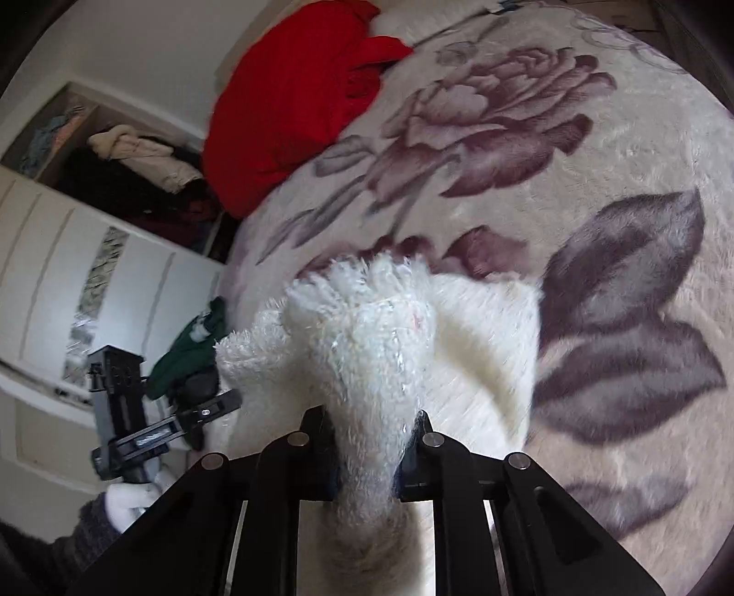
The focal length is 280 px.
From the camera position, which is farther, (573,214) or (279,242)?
(279,242)

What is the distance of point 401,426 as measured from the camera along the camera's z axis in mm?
85

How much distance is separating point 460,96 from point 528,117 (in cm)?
16.4

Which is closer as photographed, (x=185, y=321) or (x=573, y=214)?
(x=573, y=214)

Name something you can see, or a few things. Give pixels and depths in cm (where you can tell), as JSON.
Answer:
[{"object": "open wardrobe", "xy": [55, 206]}, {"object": "dark sleeve", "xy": [78, 537]}, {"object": "green garment", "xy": [193, 349]}, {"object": "sweater", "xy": [381, 339]}, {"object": "red garment", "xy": [294, 96], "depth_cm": 58.1}]

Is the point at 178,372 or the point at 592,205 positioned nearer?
the point at 592,205

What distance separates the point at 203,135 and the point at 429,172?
5.778 feet

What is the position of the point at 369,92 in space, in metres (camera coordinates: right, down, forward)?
(0.007, -0.577, 0.588)

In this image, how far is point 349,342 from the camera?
9.6 centimetres

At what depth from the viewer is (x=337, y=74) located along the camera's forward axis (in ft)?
1.85

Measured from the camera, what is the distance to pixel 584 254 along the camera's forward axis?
166mm

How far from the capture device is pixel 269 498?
0.05 meters

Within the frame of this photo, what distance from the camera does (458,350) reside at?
0.547 feet

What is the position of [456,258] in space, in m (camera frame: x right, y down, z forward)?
(0.084, -0.047, 0.250)

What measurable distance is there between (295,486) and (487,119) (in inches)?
16.43

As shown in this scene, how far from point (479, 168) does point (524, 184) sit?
65 millimetres

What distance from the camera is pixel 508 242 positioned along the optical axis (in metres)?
0.22

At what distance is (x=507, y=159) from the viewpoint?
0.25 m
